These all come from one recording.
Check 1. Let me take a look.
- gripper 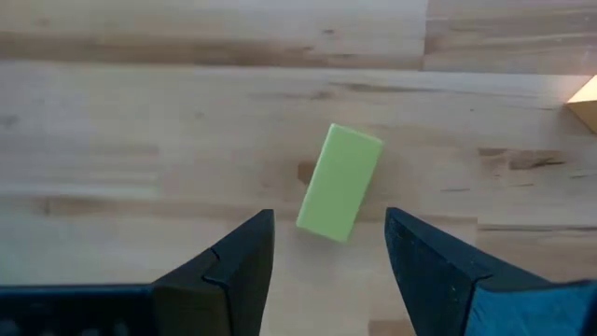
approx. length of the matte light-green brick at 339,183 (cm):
6.1
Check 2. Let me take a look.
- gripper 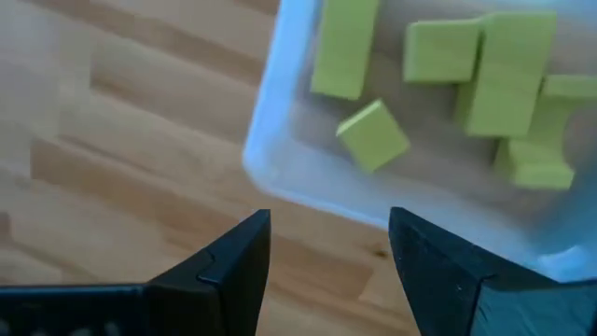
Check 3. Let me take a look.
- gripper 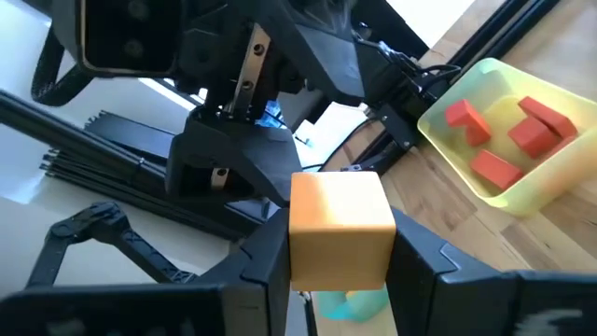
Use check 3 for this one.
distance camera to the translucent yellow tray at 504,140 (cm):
39.3
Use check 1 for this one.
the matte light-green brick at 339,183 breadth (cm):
3.0
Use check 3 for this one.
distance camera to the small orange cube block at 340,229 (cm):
8.7
